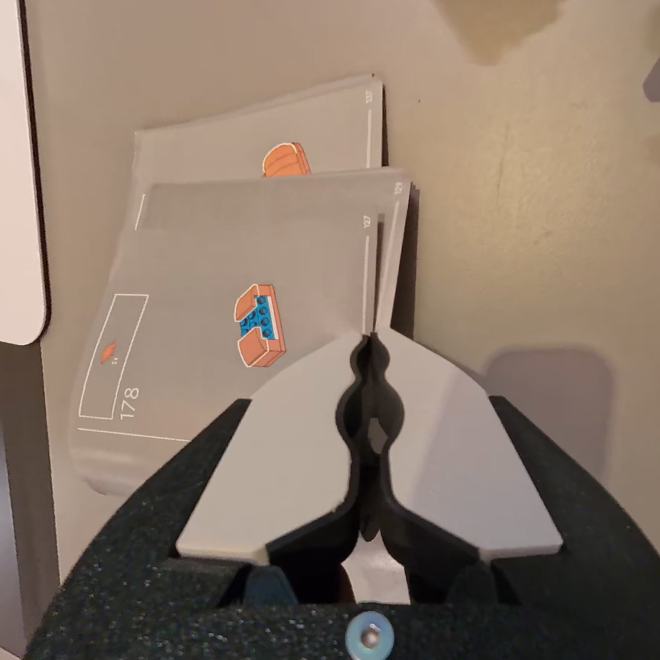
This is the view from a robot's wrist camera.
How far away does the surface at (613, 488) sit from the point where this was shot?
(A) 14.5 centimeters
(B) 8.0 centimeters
(A)
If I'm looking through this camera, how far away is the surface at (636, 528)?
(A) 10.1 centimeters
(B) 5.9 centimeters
(B)
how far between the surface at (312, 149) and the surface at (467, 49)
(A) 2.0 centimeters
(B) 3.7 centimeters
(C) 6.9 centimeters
(C)
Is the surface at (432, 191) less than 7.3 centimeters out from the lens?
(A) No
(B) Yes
(A)
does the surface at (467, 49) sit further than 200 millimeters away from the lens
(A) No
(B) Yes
(A)
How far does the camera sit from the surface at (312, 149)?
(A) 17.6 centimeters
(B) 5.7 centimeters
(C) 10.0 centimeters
(A)
